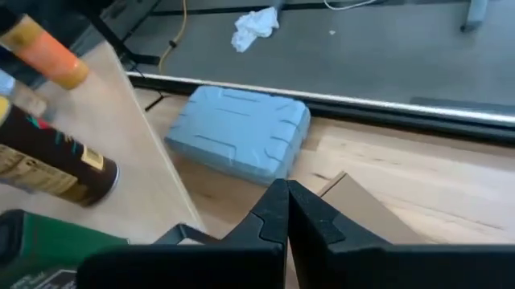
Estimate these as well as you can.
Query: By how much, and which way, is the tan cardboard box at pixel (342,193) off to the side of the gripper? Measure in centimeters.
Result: right 6.9cm
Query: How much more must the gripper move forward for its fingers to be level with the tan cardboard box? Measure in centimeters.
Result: ~13.3cm
